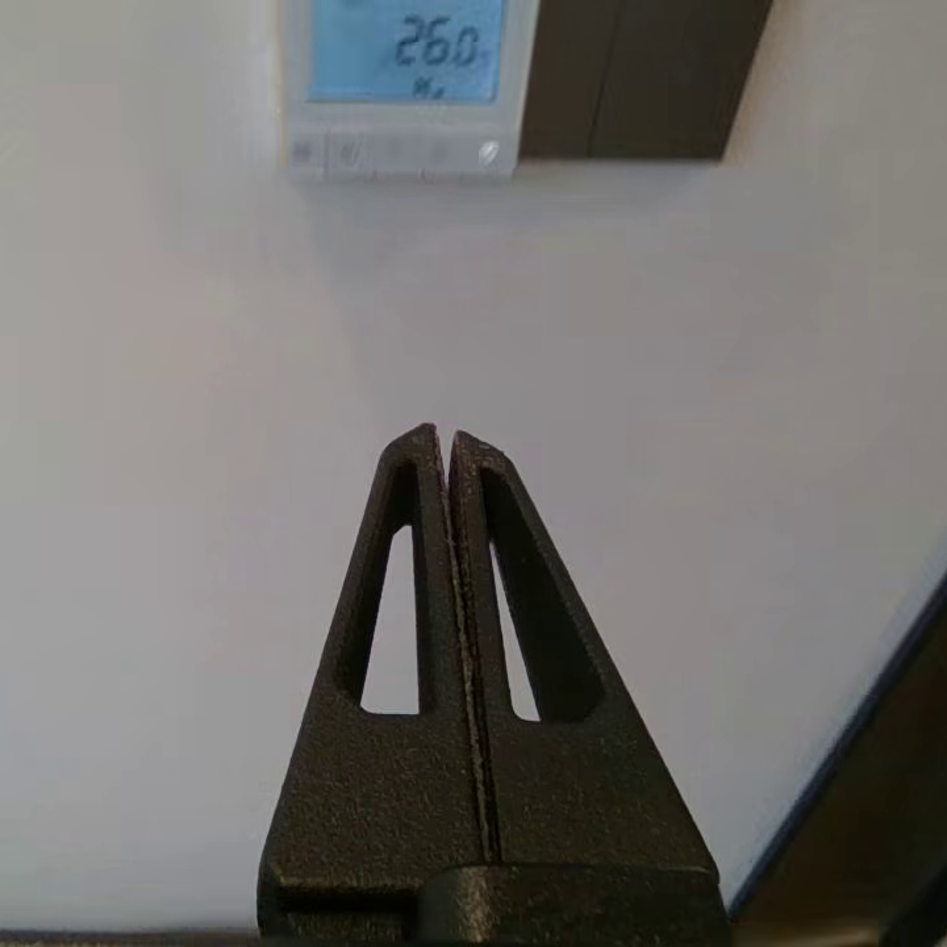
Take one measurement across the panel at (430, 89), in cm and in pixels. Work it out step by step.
Physical size ≈ 8.1 cm
Edge pixels: (280, 89), (526, 89)
Size in pixels = 526 − 280 = 246 px
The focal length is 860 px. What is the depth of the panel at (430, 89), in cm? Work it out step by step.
Depth = focal length × physical size / size in pixels = 860 × 8.1 / 246 = 28.3 cm
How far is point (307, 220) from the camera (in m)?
0.316
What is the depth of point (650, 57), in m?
0.287
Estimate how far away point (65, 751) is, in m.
0.474
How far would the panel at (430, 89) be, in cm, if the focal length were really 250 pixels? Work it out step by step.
Depth = focal length × physical size / size in pixels = 250 × 8.1 / 246 = 8.2 cm
